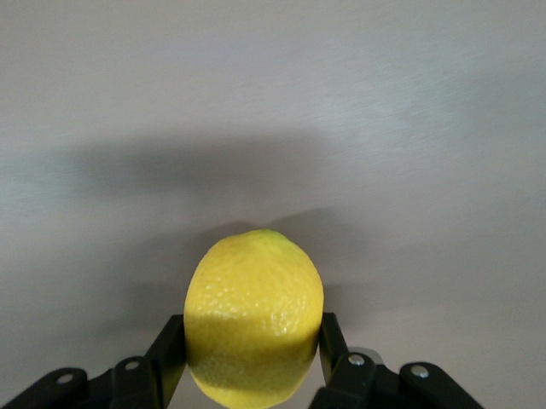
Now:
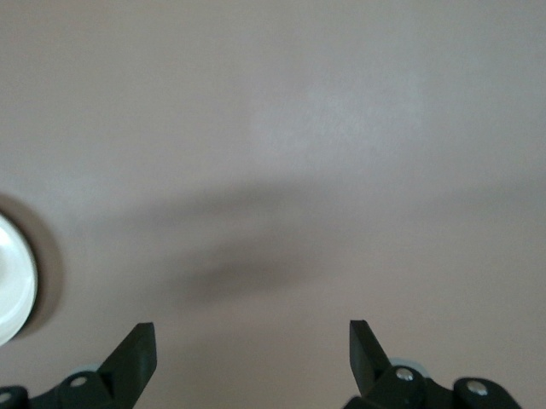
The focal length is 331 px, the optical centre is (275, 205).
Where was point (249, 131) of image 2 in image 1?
[302, 196]
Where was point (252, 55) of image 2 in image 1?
[327, 25]
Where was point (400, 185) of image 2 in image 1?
out of view
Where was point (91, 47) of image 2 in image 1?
out of view
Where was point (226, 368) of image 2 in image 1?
out of view
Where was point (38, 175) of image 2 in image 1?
out of view
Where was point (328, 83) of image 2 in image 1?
[490, 107]
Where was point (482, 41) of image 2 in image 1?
out of view
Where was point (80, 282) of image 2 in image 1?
out of view
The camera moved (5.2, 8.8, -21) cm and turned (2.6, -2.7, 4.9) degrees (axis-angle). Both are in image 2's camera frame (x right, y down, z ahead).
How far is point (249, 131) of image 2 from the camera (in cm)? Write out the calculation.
Same point in image 1: (302, 196)
Lens distortion: small
Without the rotation = (302, 196) rotated by (-2.6, 2.7, -4.9) degrees = (318, 208)
Shift in y = 208 − 131 = 77 px
Pixels from centre = 208 − 205 = 3 px
Depth = (focal length × move down − pixels from centre × move ahead) ÷ shift = (331 × 8.8 − 3 × (-21)) ÷ 77 = (2912.8 − (-63)) ÷ 77 = 2975.8 ÷ 77 = 38.6 cm
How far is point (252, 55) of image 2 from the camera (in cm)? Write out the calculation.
Same point in image 1: (327, 25)
Lens distortion: small
Without the rotation = (327, 25) rotated by (-2.6, 2.7, -4.9) degrees = (327, 38)
Shift in x = 327 − 252 = 75 px
Pixels from centre = 327 − 275 = 52 px
Depth = (focal length × move right − pixels from centre × move ahead) ÷ shift = (331 × 5.2 − 52 × (-21)) ÷ 75 = (1721.2 − (-1092)) ÷ 75 = 2813.2 ÷ 75 = 37.5 cm
